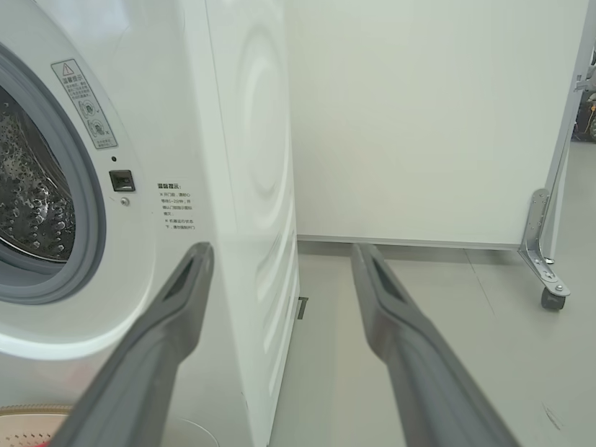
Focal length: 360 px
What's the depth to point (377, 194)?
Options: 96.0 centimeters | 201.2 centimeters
96.0 centimeters
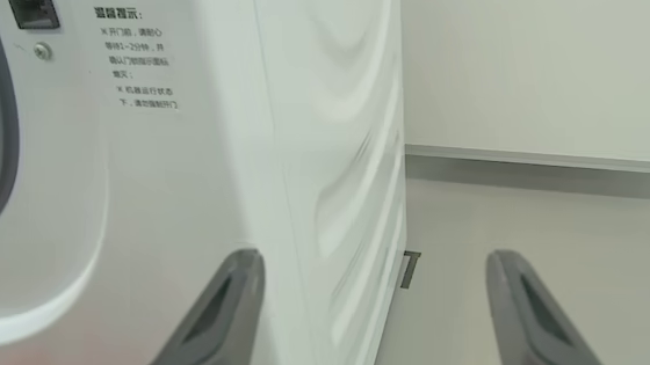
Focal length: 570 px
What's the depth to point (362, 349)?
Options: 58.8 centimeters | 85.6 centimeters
58.8 centimeters
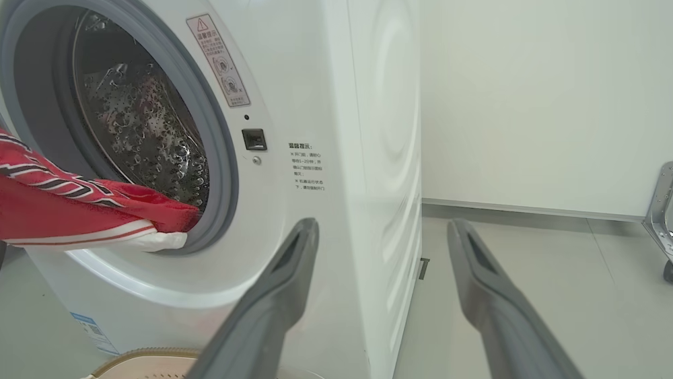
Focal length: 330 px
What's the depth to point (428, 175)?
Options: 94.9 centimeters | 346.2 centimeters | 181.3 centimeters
94.9 centimeters
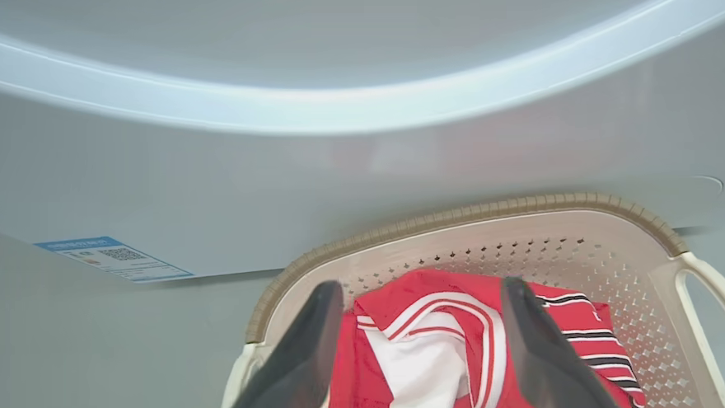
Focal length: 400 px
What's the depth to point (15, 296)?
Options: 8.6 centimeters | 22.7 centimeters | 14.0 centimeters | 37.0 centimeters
37.0 centimeters
